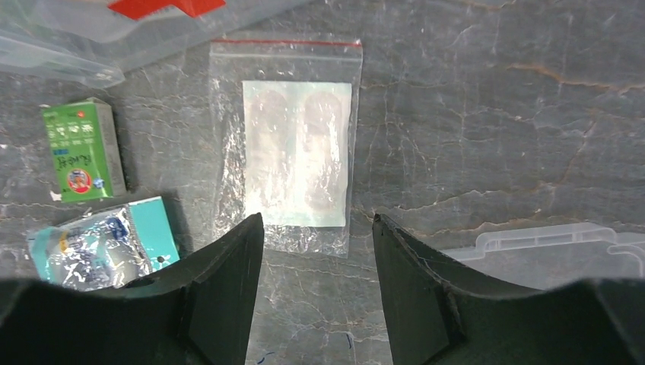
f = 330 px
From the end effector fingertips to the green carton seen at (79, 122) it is 15 cm.
